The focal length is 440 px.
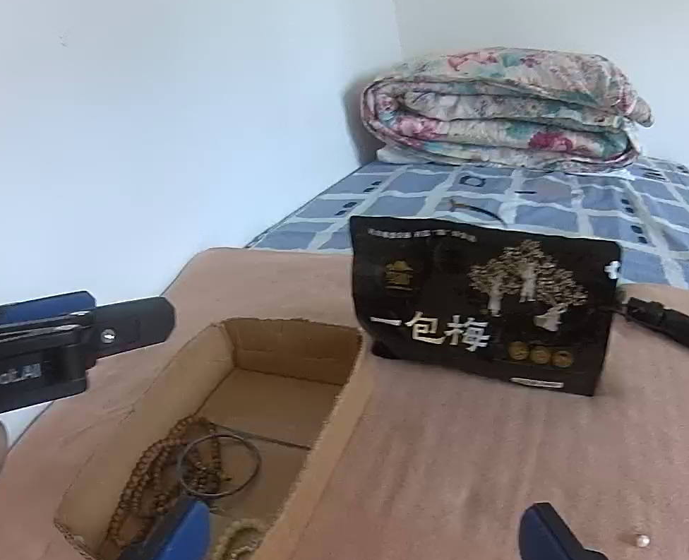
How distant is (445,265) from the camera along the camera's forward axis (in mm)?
363

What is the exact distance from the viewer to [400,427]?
0.342 metres

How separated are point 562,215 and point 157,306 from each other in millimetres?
773

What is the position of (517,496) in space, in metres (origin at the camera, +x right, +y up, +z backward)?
(0.124, -0.148, -0.262)

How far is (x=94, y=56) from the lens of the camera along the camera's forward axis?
484mm

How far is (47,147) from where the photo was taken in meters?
0.451

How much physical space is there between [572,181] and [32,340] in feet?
3.512

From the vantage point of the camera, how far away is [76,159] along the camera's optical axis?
0.494m

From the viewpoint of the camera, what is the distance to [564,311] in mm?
320

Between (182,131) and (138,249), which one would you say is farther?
(182,131)

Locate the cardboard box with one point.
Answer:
(333, 399)

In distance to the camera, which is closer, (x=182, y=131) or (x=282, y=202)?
(x=182, y=131)

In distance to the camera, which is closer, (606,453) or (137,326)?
(137,326)

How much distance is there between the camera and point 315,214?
90.5 cm

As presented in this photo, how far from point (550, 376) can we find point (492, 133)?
85.2 centimetres

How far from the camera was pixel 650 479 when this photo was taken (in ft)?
0.801

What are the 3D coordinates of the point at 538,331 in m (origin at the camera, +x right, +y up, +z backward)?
(0.161, -0.037, -0.335)

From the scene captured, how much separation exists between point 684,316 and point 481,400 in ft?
0.868
